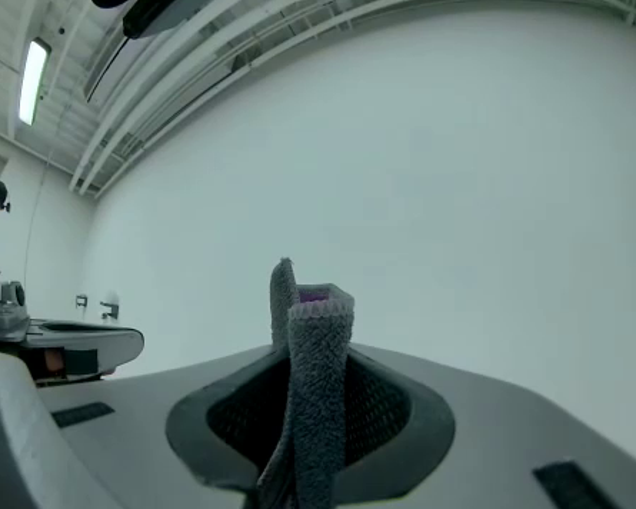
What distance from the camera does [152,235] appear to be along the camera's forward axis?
1.075m

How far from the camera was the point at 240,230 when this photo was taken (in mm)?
759

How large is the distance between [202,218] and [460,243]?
3.190 feet

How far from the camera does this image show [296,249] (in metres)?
0.636

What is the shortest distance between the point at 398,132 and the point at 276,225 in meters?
0.495

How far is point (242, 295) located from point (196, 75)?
1.523 meters

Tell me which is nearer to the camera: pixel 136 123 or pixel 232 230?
pixel 232 230

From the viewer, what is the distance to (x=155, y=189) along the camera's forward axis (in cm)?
123.2

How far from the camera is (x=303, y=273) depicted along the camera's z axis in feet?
1.989

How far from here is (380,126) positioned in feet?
2.043

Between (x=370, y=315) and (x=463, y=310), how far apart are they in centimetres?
21.2

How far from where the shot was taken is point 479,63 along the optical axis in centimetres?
51.0

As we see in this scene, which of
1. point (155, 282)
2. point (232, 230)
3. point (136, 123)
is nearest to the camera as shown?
point (232, 230)

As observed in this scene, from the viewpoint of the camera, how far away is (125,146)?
1.585 meters

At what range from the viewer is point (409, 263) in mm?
494

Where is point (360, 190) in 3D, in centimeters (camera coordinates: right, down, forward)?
(12.5, -18.4, 59.8)

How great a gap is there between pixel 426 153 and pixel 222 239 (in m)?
0.763

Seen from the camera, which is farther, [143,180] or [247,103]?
[143,180]

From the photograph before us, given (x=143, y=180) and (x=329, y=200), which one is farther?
(x=143, y=180)

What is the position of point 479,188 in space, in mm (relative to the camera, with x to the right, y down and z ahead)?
(412, -163, 456)

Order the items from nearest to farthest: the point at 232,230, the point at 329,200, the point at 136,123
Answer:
the point at 329,200 < the point at 232,230 < the point at 136,123

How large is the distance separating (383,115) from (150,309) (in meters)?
1.330

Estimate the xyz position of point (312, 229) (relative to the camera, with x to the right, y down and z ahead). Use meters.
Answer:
(-0.017, -0.074, 0.632)
